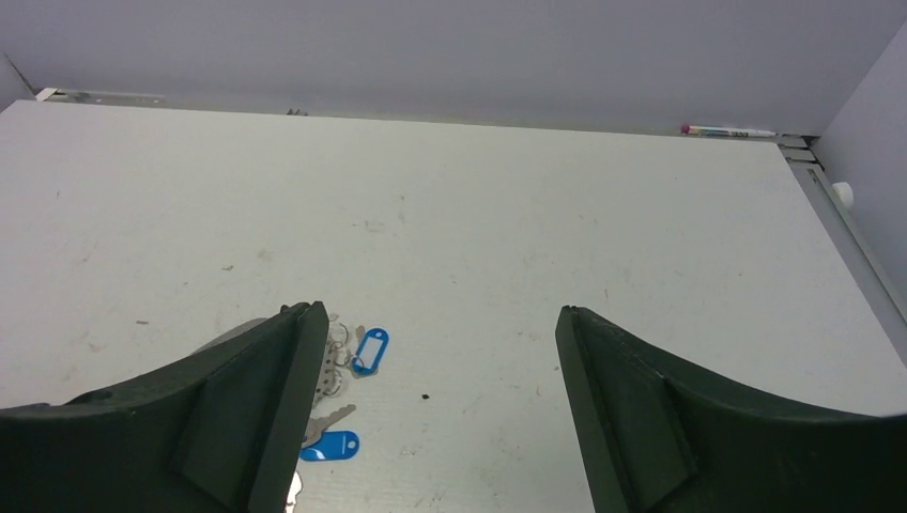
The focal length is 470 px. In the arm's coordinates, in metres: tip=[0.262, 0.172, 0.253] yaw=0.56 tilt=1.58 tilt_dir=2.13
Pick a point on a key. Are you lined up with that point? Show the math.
Key: at (341, 414)
Going straight down, the gripper lands at: (454, 502)
Offset right in the image ≈ -0.093 m
Offset up in the image ≈ 0.068 m
Image right, in the arm's axes = (cos(yaw), sin(yaw)) = (cos(0.56), sin(0.56)) = (0.847, 0.531)
Image up, in the arm's axes = (-sin(yaw), cos(yaw)) = (-0.531, 0.847)
Move = offset right × image right + offset up × image up = -0.093 × (0.847, 0.531) + 0.068 × (-0.531, 0.847) = (-0.115, 0.008) m
Target = tip + move = (0.262, 0.172) + (-0.115, 0.008) = (0.147, 0.180) m
Distance to move = √((-0.115)² + 0.008²) = 0.115 m
Lined up (within 0.02 m)? 0.115 ≥ 0.02, so no
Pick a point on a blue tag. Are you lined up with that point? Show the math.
Blue tag: at (364, 366)
Going straight down, the gripper lands at: (454, 502)
Offset right in the image ≈ -0.078 m
Offset up in the image ≈ 0.110 m
Image right, in the arm's axes = (cos(yaw), sin(yaw)) = (cos(0.56), sin(0.56)) = (0.847, 0.531)
Image up, in the arm's axes = (-sin(yaw), cos(yaw)) = (-0.531, 0.847)
Move = offset right × image right + offset up × image up = -0.078 × (0.847, 0.531) + 0.110 × (-0.531, 0.847) = (-0.124, 0.052) m
Target = tip + move = (0.262, 0.172) + (-0.124, 0.052) = (0.138, 0.224) m
Distance to move = √((-0.124)² + 0.052²) = 0.134 m
Lined up (within 0.02 m)? 0.134 ≥ 0.02, so no
